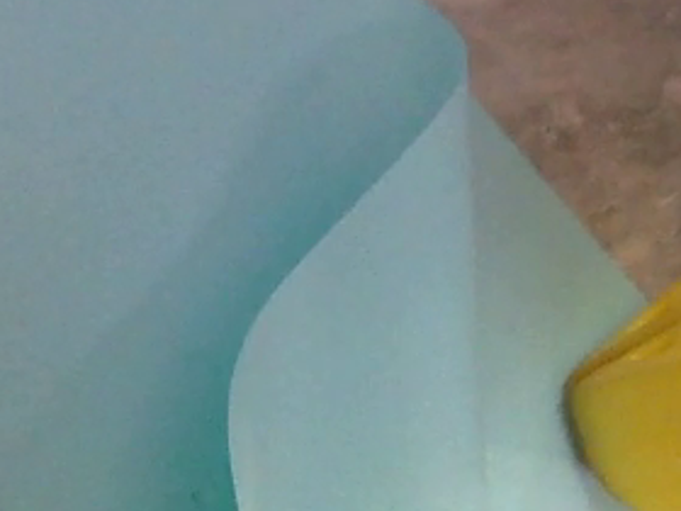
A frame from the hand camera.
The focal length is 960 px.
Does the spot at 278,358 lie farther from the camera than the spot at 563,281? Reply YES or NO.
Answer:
NO
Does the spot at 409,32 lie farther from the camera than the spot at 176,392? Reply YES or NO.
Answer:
YES
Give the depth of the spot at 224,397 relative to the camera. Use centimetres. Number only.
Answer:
10.2
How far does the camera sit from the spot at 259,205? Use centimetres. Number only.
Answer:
10.6
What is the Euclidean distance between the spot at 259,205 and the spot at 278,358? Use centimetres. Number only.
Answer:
1.7
